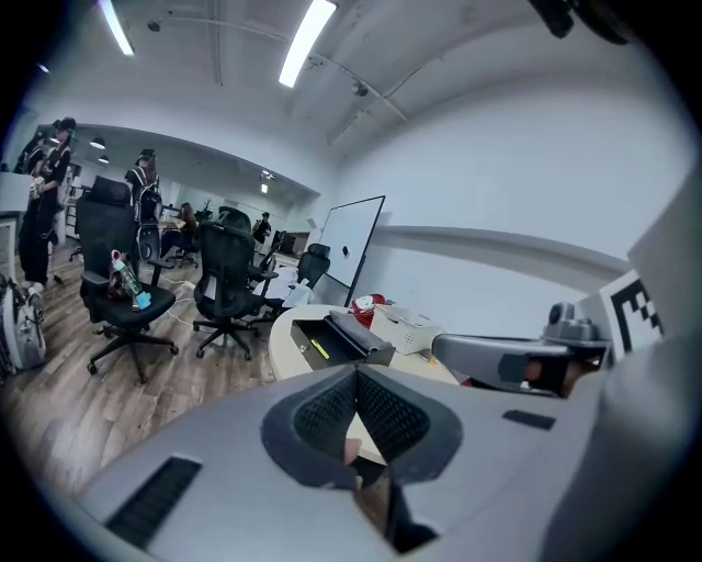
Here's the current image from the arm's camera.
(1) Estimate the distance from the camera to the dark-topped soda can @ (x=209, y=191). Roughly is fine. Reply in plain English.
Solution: I don't see a dark-topped soda can.
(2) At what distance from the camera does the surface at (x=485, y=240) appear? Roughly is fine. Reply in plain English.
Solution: Around 849 mm.
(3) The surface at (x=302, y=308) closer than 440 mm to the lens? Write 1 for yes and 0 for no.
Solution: 0
